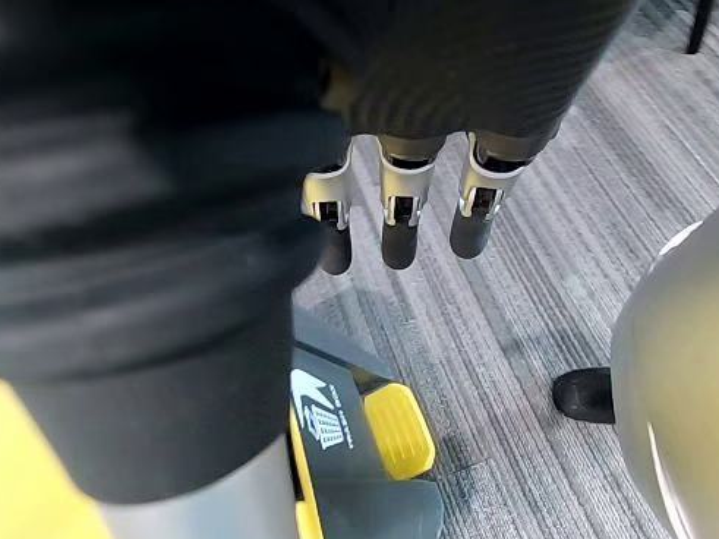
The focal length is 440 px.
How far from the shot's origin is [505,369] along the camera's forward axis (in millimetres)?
567

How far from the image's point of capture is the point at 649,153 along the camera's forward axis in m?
0.59

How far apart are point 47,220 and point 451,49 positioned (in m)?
0.05

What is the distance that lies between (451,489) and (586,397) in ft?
0.67

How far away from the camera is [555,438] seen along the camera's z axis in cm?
51.8

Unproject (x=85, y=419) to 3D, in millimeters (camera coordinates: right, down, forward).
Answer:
(-31, 17, 50)

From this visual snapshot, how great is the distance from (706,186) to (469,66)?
0.65 metres

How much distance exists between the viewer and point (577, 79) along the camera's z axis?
76 mm

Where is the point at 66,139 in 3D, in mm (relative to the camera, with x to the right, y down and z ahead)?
(-25, -11, 39)

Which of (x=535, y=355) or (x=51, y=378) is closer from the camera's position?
(x=51, y=378)

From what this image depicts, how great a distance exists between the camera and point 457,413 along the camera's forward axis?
573mm

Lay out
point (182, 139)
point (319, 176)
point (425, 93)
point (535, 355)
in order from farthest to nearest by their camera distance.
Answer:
point (535, 355) > point (319, 176) > point (425, 93) > point (182, 139)

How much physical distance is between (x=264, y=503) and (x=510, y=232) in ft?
2.02

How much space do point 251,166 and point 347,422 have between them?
38.0cm

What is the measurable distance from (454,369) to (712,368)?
1.521 ft

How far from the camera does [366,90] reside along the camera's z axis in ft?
0.22

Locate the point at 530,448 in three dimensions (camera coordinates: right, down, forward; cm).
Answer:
(21.0, 22.1, 52.5)

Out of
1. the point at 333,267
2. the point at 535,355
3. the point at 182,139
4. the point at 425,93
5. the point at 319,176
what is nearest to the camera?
the point at 182,139

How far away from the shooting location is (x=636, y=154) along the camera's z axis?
597 mm

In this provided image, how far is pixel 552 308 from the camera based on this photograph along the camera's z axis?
0.57 meters

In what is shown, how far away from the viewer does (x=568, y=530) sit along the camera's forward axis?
1.590ft

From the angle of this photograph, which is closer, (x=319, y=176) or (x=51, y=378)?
(x=51, y=378)
